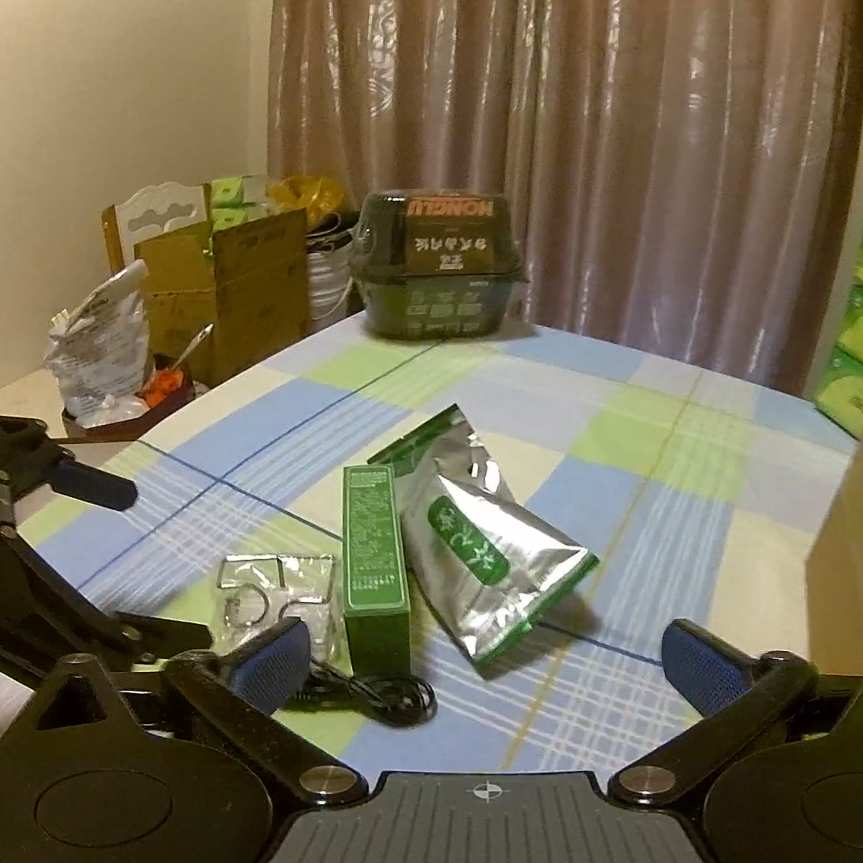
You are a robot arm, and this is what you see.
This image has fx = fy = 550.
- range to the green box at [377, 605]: 242 millimeters
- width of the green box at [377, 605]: 30 millimeters
